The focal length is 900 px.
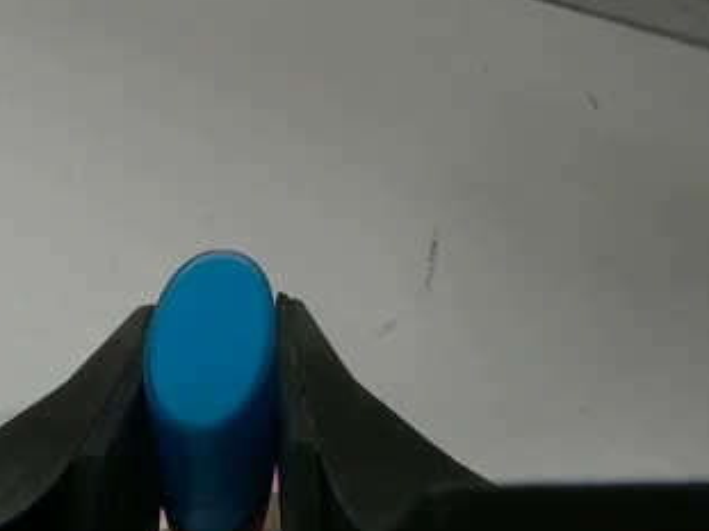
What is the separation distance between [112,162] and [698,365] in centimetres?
25.8

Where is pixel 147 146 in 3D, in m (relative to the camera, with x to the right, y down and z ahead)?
(-0.095, -0.054, 0.405)

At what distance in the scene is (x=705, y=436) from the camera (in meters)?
0.286

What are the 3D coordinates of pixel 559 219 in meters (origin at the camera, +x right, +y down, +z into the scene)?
(0.072, -0.017, 0.330)

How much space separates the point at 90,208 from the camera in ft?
1.312

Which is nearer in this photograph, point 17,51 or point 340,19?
point 340,19

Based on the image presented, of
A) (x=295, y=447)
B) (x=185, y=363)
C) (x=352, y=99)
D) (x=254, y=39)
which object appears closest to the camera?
(x=295, y=447)

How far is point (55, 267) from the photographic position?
0.390 m

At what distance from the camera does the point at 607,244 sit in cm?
32.1

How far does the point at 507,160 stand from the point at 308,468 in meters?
0.277

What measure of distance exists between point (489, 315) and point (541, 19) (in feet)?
0.425

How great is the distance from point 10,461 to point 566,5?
339mm

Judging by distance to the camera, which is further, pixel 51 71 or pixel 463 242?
pixel 51 71

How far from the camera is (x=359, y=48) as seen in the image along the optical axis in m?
0.392

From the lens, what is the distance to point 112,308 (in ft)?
1.218

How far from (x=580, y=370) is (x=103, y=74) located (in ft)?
0.888

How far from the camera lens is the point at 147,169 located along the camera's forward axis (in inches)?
15.70

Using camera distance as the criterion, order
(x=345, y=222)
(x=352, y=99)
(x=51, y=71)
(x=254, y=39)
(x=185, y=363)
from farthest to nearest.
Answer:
(x=51, y=71) → (x=254, y=39) → (x=352, y=99) → (x=345, y=222) → (x=185, y=363)

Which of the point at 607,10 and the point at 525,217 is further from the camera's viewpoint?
the point at 607,10

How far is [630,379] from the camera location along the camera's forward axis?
29.9 centimetres

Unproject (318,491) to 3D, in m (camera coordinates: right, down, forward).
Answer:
(-0.003, 0.019, 0.077)

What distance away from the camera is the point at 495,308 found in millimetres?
323
